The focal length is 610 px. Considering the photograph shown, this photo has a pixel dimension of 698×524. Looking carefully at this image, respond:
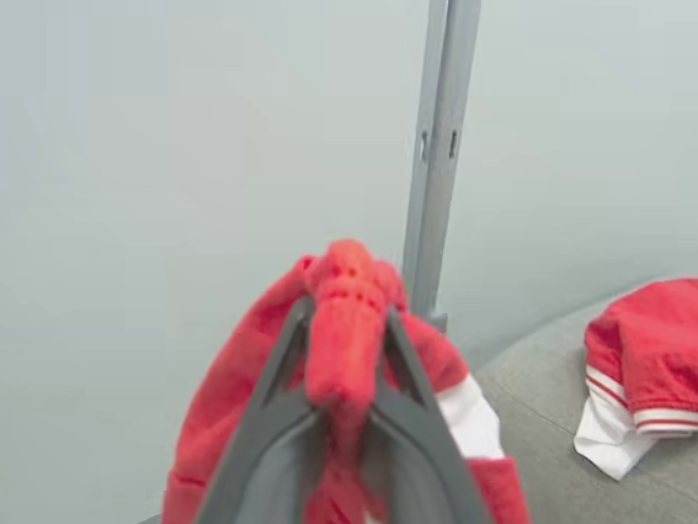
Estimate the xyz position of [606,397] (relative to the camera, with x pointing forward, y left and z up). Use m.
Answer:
(0.474, -0.203, -0.106)

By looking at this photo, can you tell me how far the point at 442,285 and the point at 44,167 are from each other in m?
0.562

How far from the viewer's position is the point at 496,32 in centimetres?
77.0

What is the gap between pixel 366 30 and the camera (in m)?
0.645

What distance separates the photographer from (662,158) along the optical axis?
115.3 centimetres

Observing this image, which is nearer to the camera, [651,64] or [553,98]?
[553,98]

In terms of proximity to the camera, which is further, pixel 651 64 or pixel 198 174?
pixel 651 64

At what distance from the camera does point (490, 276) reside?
94.4 centimetres

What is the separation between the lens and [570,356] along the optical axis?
55.5 cm

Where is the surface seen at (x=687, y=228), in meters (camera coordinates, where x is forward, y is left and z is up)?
(1.337, -0.742, 0.073)

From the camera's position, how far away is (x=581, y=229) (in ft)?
3.494

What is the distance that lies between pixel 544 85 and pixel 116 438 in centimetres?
71.9

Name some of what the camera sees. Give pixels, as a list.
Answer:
- garment [200,453]

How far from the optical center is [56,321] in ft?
1.739

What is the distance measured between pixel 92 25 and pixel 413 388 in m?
0.486

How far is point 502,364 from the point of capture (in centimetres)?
57.5

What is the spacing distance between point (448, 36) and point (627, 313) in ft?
1.309

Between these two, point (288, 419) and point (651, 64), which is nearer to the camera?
point (288, 419)
